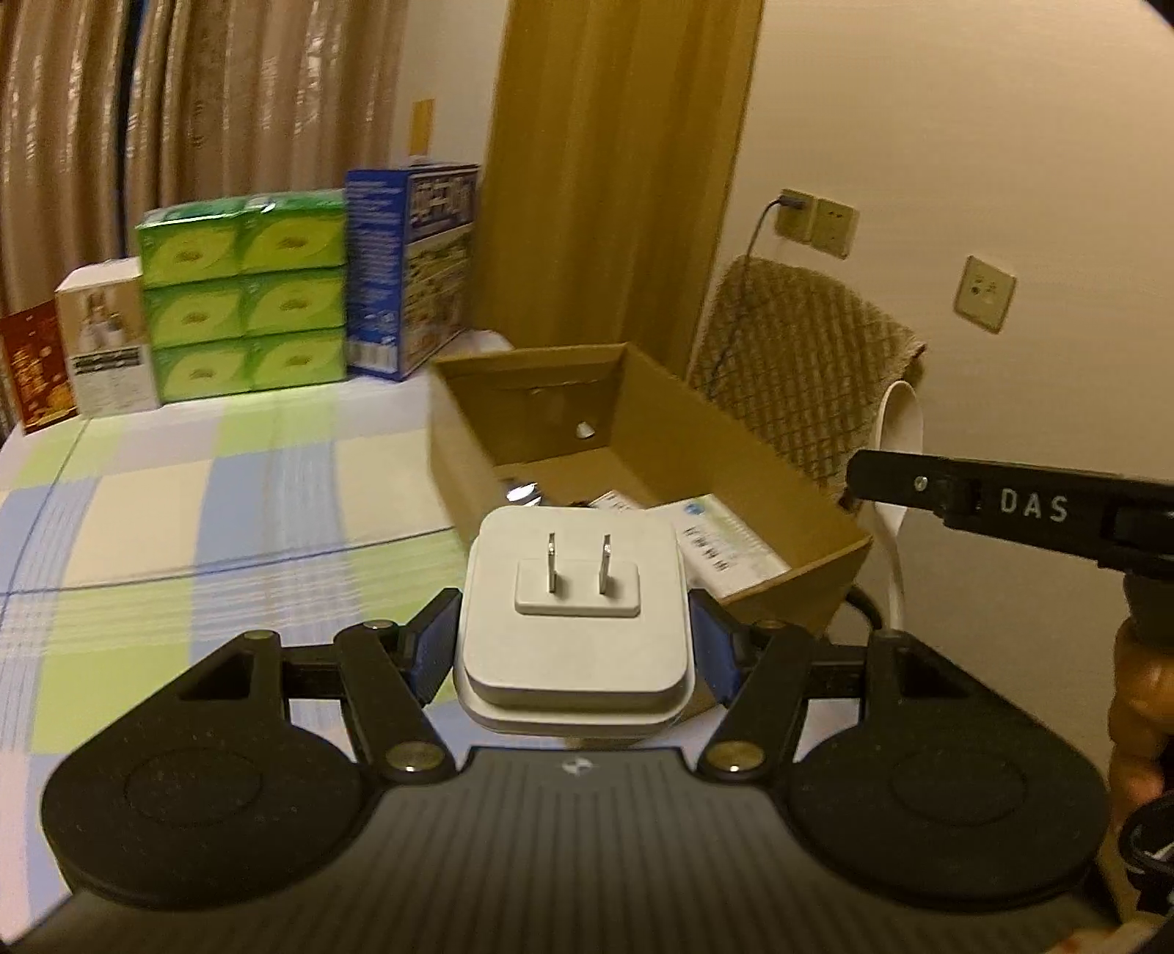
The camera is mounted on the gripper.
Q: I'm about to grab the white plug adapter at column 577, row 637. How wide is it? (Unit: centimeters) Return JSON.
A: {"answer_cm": 5.5}
